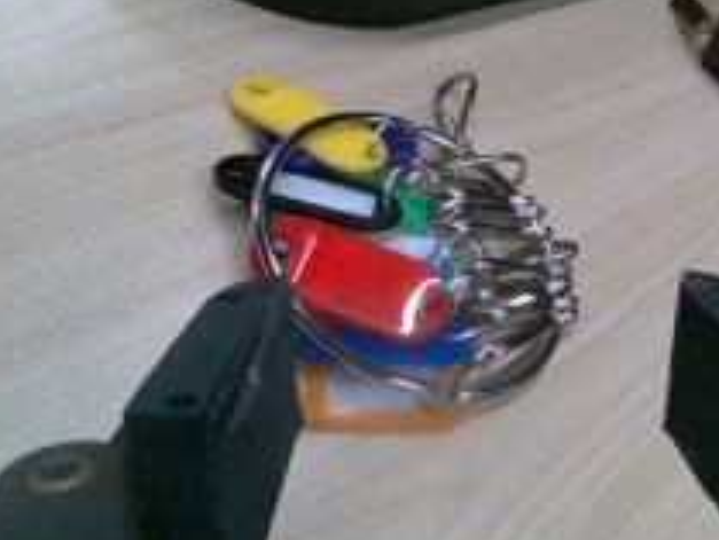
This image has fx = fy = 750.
<question>What's the range from the camera to the spot at pixel (555, 221)?
(1) 0.23 m
(2) 0.46 m</question>
<answer>(1) 0.23 m</answer>
<question>How far does the camera sit from the spot at pixel (614, 483)?
(1) 0.18 m
(2) 0.11 m</question>
<answer>(1) 0.18 m</answer>
<question>Quick check: how far is the spot at pixel (36, 29) from the spot at pixel (204, 466)?
(1) 0.11 m
(2) 0.05 m
(3) 0.17 m
(4) 0.07 m</question>
<answer>(3) 0.17 m</answer>
<question>Of the spot at pixel (204, 466) and the spot at pixel (421, 104), which is a longer way from the camera?
(1) the spot at pixel (204, 466)
(2) the spot at pixel (421, 104)</question>
<answer>(2) the spot at pixel (421, 104)</answer>
<question>Kindly provide the distance between the spot at pixel (421, 104) and the spot at pixel (614, 483).
(1) 0.47 m
(2) 0.24 m
(3) 0.13 m
(4) 0.07 m</question>
<answer>(3) 0.13 m</answer>
<question>Report the depth value at the spot at pixel (36, 29).
(1) 0.05 m
(2) 0.02 m
(3) 0.10 m
(4) 0.20 m</question>
<answer>(4) 0.20 m</answer>
